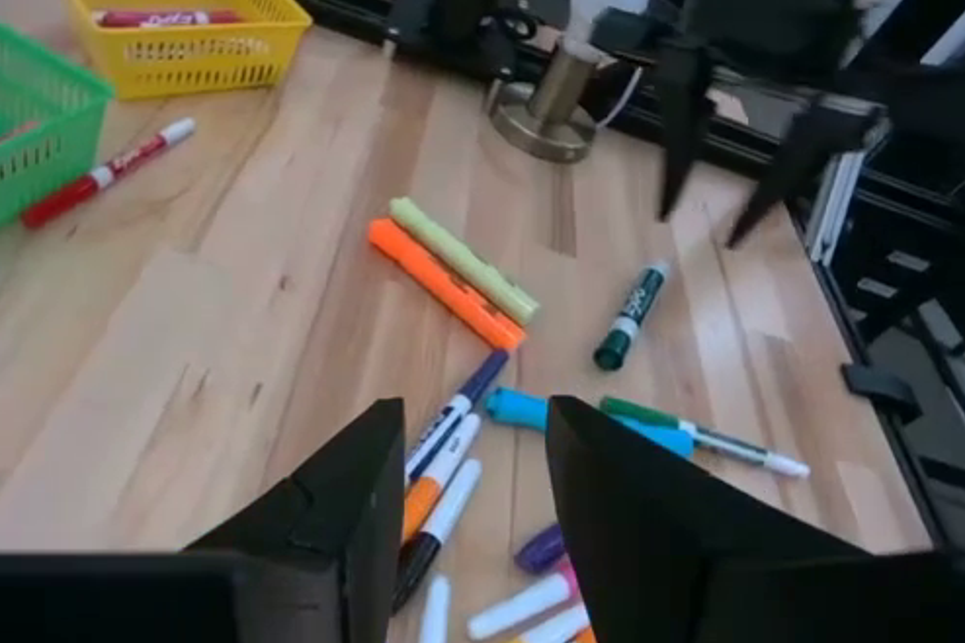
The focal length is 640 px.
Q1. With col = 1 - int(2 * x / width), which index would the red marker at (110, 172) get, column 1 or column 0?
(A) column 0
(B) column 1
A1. (B)

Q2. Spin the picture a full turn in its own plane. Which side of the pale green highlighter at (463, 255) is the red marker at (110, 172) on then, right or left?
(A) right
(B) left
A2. (B)

